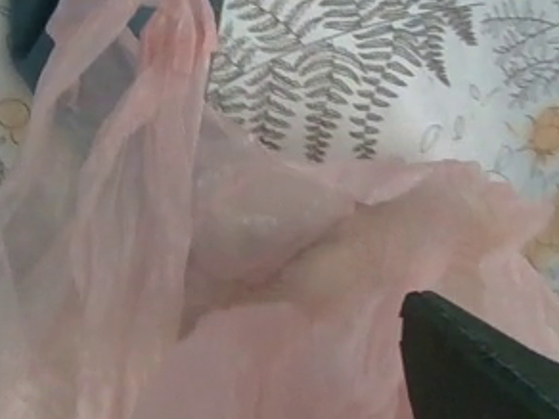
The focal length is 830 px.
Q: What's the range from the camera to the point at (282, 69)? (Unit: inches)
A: It's about 11.7 in away.
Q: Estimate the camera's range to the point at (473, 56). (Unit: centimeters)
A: Its depth is about 32.5 cm.
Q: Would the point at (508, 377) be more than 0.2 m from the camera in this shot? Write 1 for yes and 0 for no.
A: 0
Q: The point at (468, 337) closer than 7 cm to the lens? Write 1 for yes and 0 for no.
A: 0
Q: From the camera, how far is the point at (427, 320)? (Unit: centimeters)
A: Roughly 13.9 cm.
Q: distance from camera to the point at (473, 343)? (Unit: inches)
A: 4.7 in from the camera.
